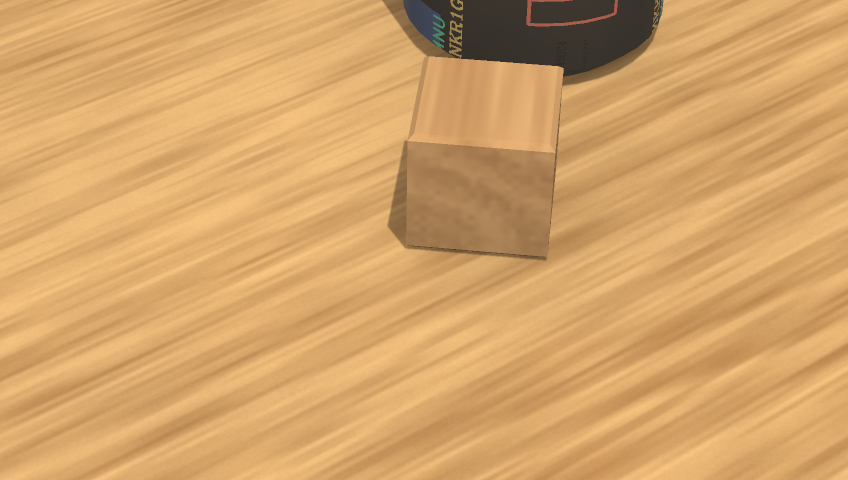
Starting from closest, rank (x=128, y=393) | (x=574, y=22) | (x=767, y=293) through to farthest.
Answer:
(x=128, y=393), (x=767, y=293), (x=574, y=22)

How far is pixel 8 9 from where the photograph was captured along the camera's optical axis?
0.529 meters

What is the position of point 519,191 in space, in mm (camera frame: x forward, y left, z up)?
(438, -22, 11)

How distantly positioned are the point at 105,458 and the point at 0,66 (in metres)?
0.149

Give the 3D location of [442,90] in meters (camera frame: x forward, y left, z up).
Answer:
(0.445, -0.004, 0.035)

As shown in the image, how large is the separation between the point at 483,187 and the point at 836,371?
0.089m

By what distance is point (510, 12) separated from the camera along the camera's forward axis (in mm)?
488

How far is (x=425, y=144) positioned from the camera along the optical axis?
0.433m

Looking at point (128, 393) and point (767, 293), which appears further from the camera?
point (767, 293)

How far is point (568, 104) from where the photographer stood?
499 millimetres

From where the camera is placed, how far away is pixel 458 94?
444 millimetres

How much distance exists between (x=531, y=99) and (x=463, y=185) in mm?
26

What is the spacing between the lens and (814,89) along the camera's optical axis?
506 millimetres

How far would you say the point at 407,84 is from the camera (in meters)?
0.505

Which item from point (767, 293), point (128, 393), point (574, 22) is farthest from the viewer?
point (574, 22)

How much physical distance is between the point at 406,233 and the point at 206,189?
5.4 centimetres

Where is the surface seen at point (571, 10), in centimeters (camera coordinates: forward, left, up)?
(48.8, -3.8, 5.8)

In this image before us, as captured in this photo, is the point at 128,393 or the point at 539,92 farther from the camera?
the point at 539,92

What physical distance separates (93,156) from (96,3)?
70 mm

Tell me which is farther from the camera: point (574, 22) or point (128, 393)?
point (574, 22)

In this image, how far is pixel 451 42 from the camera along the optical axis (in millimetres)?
503

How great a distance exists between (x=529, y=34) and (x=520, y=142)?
6.9 centimetres

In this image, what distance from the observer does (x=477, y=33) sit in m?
0.496
